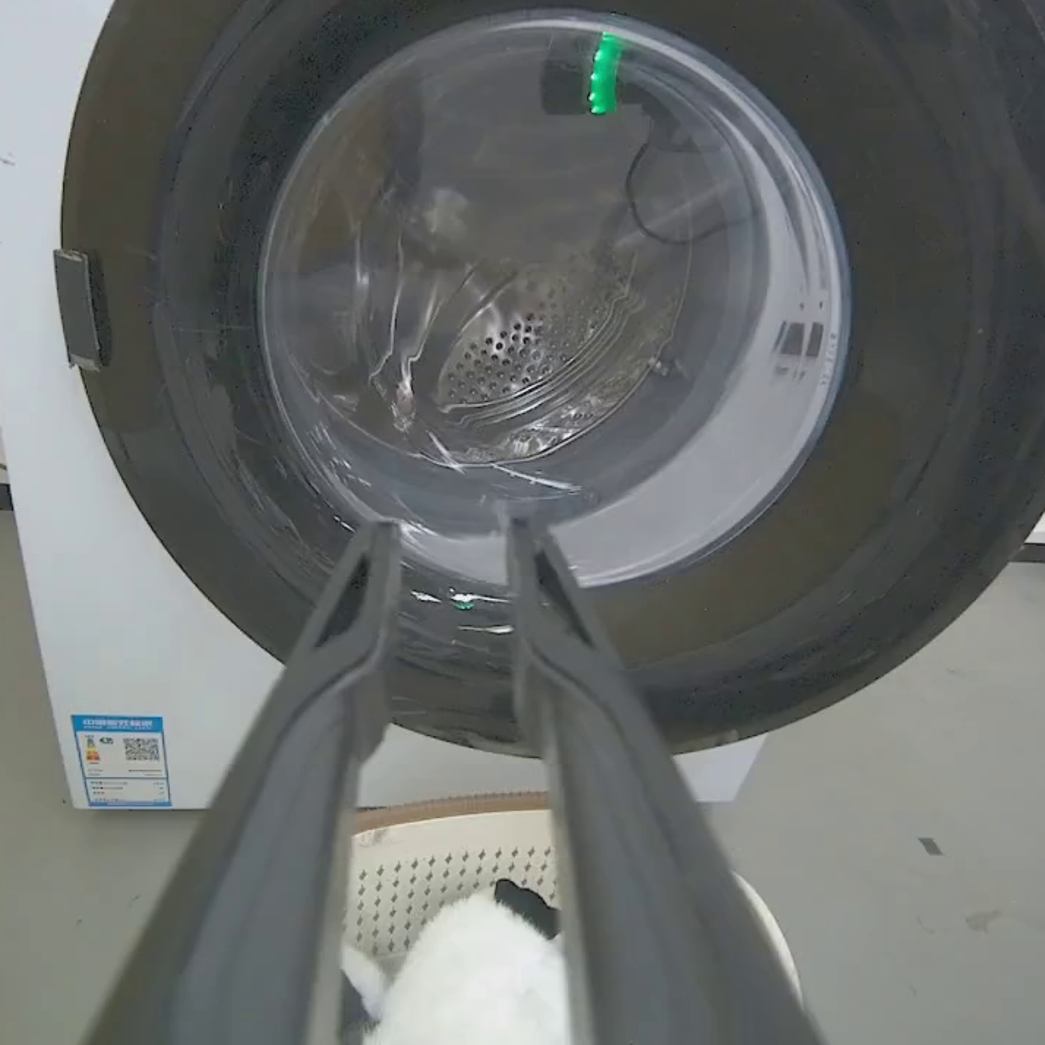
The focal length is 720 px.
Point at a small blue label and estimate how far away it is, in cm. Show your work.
Pixel: (119, 739)
Edges: (79, 761), (166, 761)
Span in pixels = 166 − 79 = 87 px
True span ≈ 6.9 cm
Depth = focal length × true span / span in pixels = 720 × 6.9 / 87 = 57.1 cm
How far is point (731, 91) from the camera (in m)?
0.382
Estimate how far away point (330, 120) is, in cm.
38.3
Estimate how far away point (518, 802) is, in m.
0.537
